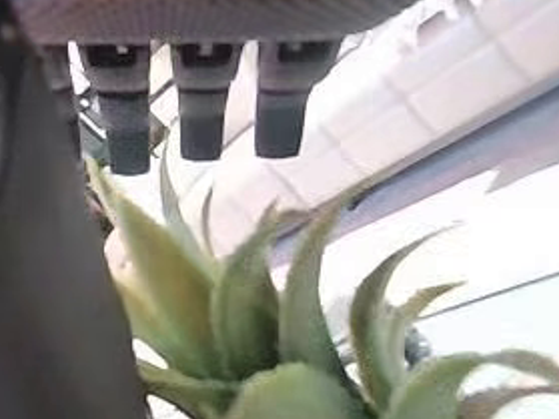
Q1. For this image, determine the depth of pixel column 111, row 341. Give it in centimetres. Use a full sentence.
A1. The camera sees pixel column 111, row 341 at a depth of 7.2 cm.

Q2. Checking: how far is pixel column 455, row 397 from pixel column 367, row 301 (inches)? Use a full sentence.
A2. Between pixel column 455, row 397 and pixel column 367, row 301, the distance is 0.9 in.

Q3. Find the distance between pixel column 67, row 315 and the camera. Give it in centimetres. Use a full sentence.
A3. The distance from the camera to pixel column 67, row 315 is 6.4 cm.

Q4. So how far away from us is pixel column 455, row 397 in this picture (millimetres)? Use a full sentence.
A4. Looking through the camera, pixel column 455, row 397 is about 108 mm away.

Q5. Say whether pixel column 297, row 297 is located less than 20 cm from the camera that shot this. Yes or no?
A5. Yes

